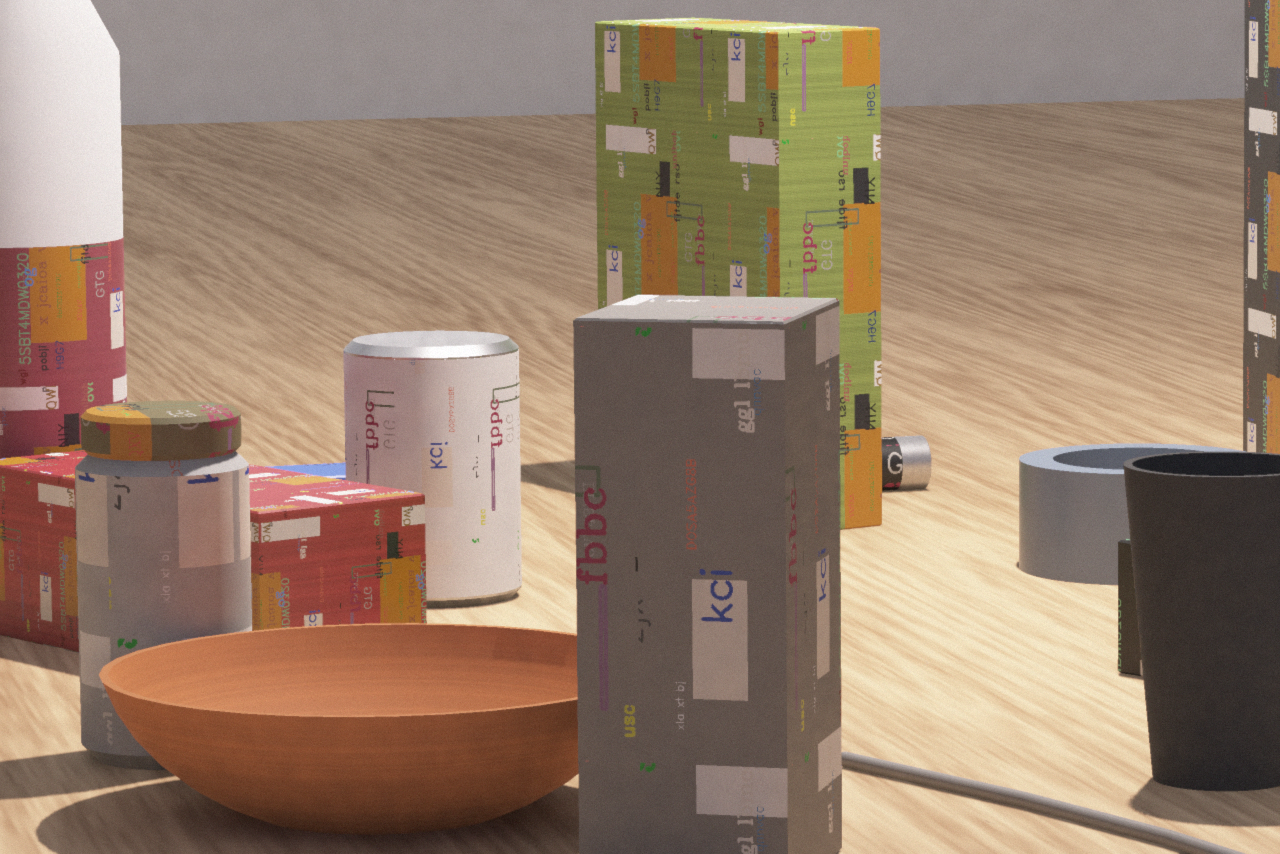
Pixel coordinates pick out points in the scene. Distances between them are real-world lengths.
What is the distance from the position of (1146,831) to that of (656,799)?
6.86 inches

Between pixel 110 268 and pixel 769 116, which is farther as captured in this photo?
pixel 769 116

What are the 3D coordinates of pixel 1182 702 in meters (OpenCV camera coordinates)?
(0.184, 0.093, 1.758)

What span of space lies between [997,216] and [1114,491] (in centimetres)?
192.9

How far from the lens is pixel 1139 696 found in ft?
6.38

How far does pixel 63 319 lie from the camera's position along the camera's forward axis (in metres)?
2.14

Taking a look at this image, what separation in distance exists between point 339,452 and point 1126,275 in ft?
3.48

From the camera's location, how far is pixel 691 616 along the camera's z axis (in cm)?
159.3

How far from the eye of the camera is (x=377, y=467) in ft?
7.11

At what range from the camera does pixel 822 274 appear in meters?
2.37

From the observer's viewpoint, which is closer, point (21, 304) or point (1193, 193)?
point (21, 304)

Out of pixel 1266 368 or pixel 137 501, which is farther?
pixel 1266 368

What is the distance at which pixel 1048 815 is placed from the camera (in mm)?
1721

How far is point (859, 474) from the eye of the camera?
239.1cm

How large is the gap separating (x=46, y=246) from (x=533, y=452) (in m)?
0.59

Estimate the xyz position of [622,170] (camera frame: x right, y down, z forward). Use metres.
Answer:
(-0.008, -0.122, 2.458)

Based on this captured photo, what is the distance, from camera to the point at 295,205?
430.9cm
